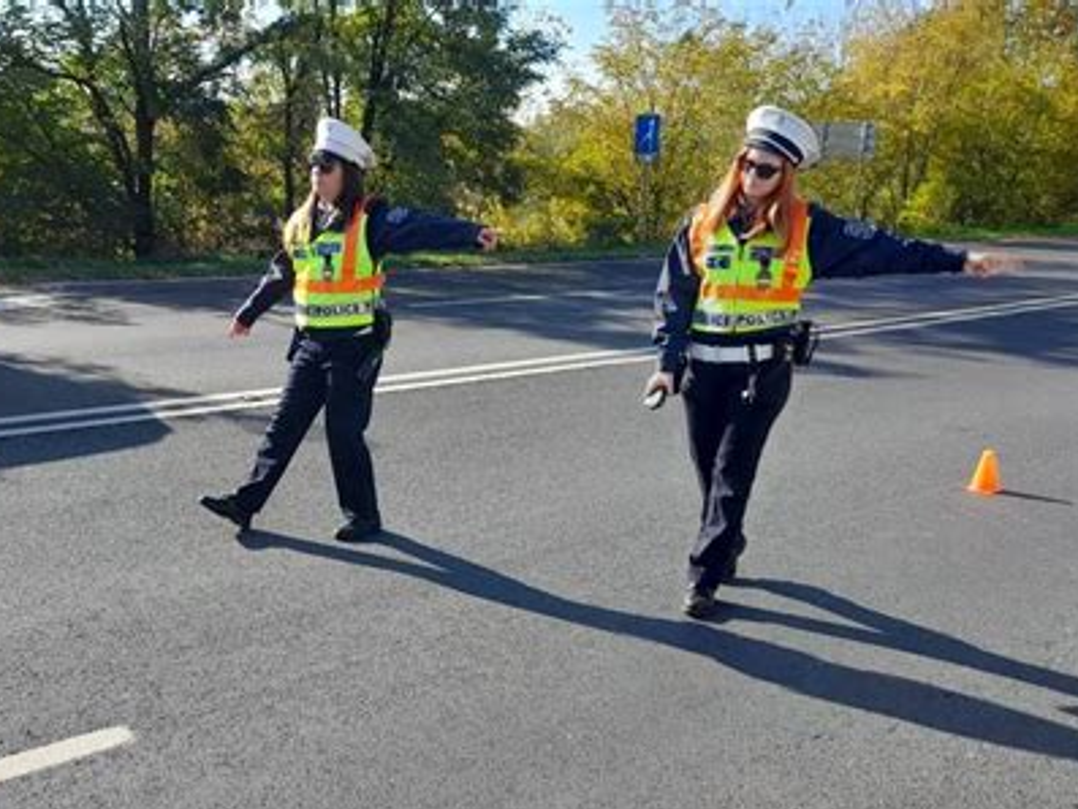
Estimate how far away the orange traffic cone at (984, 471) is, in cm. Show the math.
Edge pixels: (985, 449), (985, 495)
Physical size ≈ 25.2 cm
Apparent size = 495 - 449 = 46 px
Focal length ≈ 1080 px
Depth = focal length * physical size / apparent size = 1080 * 25.2 / 46 = 591.7 cm
